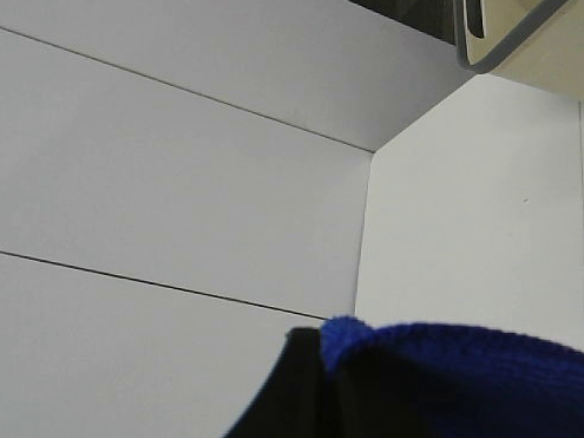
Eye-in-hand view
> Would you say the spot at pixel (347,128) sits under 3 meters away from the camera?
Yes
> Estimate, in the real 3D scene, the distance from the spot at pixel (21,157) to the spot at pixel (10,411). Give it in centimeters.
Roughly 42.6 centimeters
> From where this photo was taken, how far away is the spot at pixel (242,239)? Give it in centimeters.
Roughly 115.6 centimeters
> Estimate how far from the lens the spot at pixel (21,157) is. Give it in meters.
Roughly 1.058 meters
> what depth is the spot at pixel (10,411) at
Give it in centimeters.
Roughly 95.4 centimeters
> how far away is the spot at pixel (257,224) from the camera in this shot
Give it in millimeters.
Roughly 1174 millimeters
